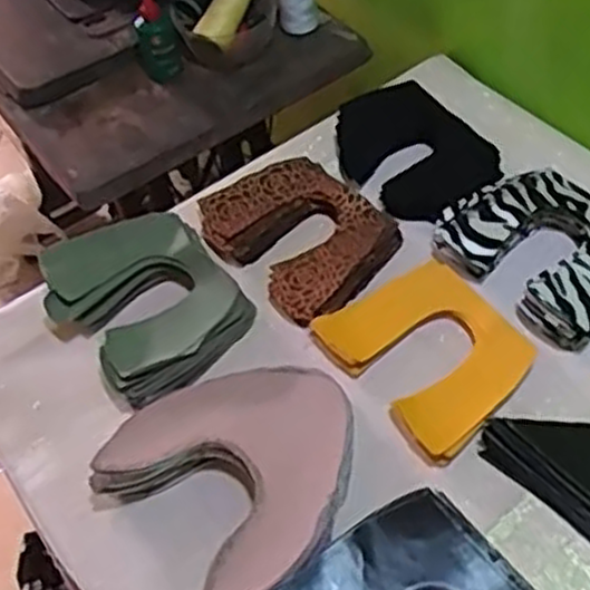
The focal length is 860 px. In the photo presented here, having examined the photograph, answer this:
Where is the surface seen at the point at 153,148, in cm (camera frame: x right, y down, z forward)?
(-15.3, -16.0, 92.8)

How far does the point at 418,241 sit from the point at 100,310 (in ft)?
0.974

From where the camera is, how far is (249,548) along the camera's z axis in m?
0.594

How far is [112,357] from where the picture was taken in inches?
27.86

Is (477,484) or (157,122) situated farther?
(157,122)

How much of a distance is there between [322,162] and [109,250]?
234 mm

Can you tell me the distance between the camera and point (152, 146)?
927 mm

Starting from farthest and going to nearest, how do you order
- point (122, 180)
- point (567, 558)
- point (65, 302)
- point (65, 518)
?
1. point (122, 180)
2. point (65, 302)
3. point (65, 518)
4. point (567, 558)

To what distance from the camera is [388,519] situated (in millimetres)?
598

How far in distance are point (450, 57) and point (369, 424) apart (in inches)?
18.63

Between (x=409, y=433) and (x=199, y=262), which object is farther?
(x=199, y=262)

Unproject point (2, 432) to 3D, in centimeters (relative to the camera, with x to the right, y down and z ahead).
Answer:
(-24.0, 11.0, 74.2)

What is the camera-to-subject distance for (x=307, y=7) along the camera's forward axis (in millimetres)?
1008

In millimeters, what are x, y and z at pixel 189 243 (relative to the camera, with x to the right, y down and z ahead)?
(-94, -47, 771)

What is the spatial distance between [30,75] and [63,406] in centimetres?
47.4

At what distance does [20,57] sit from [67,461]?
1.799 ft

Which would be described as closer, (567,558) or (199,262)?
(567,558)

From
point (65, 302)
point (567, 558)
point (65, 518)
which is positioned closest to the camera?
point (567, 558)

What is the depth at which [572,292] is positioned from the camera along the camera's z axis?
2.213ft

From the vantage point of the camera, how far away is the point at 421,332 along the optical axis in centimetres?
73.2

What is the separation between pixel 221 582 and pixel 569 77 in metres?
0.582

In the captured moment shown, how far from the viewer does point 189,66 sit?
3.311ft

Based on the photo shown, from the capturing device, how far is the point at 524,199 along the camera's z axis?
2.485ft
